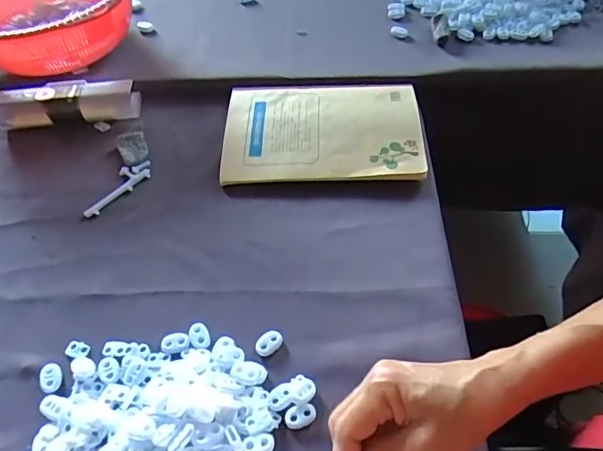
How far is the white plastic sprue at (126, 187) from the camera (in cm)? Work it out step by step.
Opposite edges: (83, 213), (150, 164)
True span ≈ 8.5 cm
Apparent span = √((150 - 83)² + (213 - 164)²) = 83 px
Focal length ≈ 510 px
Distance = focal length · true span / apparent span = 510 · 8.5 / 83 = 52.2 cm
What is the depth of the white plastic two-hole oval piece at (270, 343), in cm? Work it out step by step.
Opposite edges: (257, 353), (280, 333)
True span ≈ 2.5 cm
Apparent span = √((280 - 257)² + (353 - 333)²) = 30 px
Distance = focal length · true span / apparent span = 510 · 2.5 / 30 = 42.5 cm
